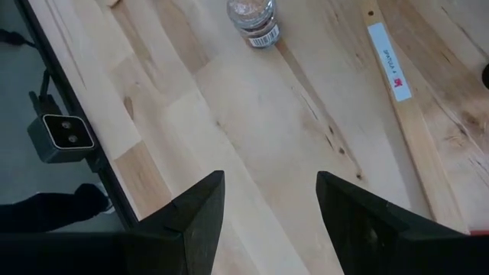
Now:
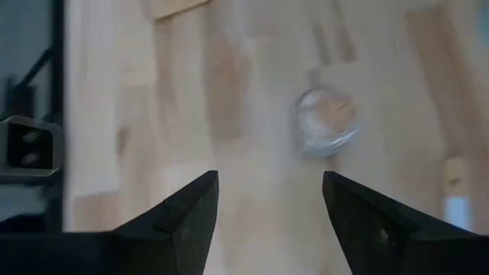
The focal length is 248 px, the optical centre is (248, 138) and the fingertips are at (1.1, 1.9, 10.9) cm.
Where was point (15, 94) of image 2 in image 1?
[41, 101]
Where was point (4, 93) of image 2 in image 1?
[34, 102]
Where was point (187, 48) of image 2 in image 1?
[143, 16]
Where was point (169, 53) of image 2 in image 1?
[131, 26]
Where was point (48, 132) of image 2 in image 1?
[77, 119]
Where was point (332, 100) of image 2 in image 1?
out of view
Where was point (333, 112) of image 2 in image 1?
out of view
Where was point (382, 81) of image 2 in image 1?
out of view
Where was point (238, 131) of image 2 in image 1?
[206, 57]
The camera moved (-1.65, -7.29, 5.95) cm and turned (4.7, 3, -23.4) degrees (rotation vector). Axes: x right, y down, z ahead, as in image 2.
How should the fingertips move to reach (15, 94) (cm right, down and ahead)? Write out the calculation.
In image 1: (41, 101)
Lens distortion: small
Corrected for the turn = (41, 101) rotated by (-4.7, -3, 23.4) degrees = (52, 37)
Shift in y = 37 − 94 = -57 px
Pixels from centre = 37 − 138 = -101 px
Depth = (focal length × move down − pixels from centre × move ahead) / shift = (248 × (-7.29) − (-101) × 5.95) / (-57) = (-1807.92 − (-600.95)) / (-57) = -1206.97 / (-57) = 21.2 cm
Right of the camera ≈ -20.2 cm
Down from the camera ≈ -3.9 cm
Offset = (right, down, depth) − fingertips = (-20.2, -3.9, 21.2) − (1.1, 1.9, 10.9) = (-21.3, -5.8, 10.3) cm
Between the fingers? no
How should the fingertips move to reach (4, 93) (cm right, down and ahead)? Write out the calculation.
In image 1: (34, 102)
Lens distortion: small
Corrected for the turn = (34, 102) rotated by (-4.7, -3, 23.4) degrees = (45, 35)
Shift in y = 35 − 93 = -58 px
Pixels from centre = 35 − 138 = -103 px
Depth = (focal length × move down − pixels from centre × move ahead) / shift = (248 × (-7.29) − (-103) × 5.95) / (-58) = (-1807.92 − (-612.85)) / (-58) = -1195.07 / (-58) = 20.6 cm
Right of the camera ≈ -20.5 cm
Down from the camera ≈ -3.8 cm
Offset = (right, down, depth) − fingertips = (-20.5, -3.8, 20.6) − (1.1, 1.9, 10.9) = (-21.6, -5.7, 9.7) cm
Between the fingers? no
